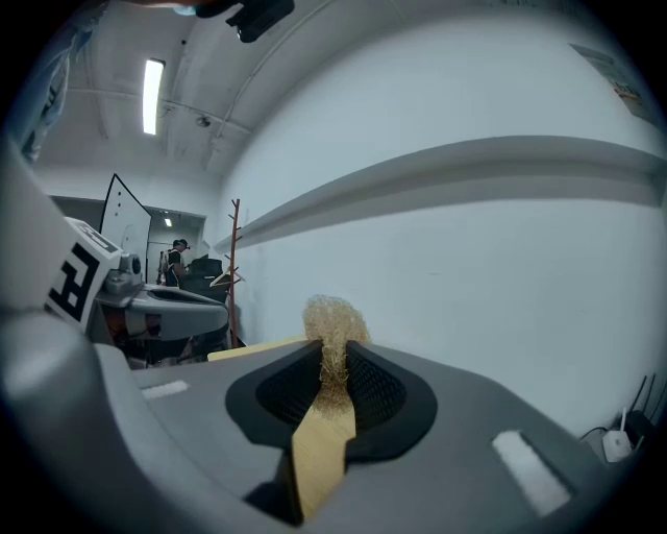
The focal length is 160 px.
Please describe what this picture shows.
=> A fisheye view shows a grey gripper with black jaws holding a brush with tan bristles and a light wooden handle, in a white-walled room with a person in the background.
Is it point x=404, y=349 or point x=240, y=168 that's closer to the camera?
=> point x=404, y=349
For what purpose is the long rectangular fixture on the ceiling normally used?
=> Lighting the room
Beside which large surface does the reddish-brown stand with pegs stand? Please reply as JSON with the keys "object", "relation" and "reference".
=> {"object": "reddish-brown stand with pegs", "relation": "next to", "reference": "white wall"}
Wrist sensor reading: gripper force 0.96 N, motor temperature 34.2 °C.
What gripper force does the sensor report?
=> The reported gripper force is 0.96 N.
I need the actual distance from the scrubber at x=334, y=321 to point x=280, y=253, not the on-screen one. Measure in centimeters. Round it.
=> 112
